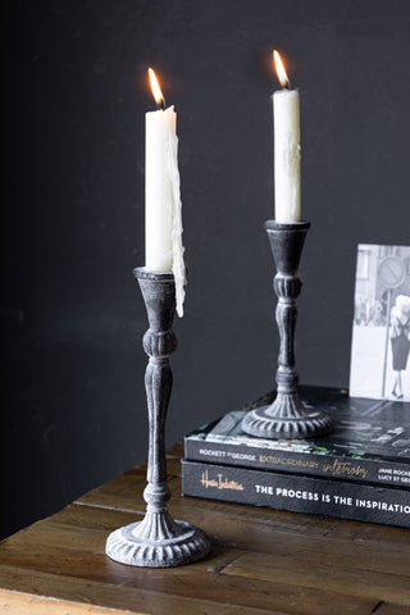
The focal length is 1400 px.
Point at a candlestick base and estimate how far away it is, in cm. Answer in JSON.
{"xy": [286, 313], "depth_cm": 119.1}
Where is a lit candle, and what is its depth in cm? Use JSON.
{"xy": [163, 194], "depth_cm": 98.8}
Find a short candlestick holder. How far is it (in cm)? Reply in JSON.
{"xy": [156, 493], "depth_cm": 102.0}
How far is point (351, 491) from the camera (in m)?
1.098
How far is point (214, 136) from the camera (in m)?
1.547
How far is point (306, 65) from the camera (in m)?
1.484
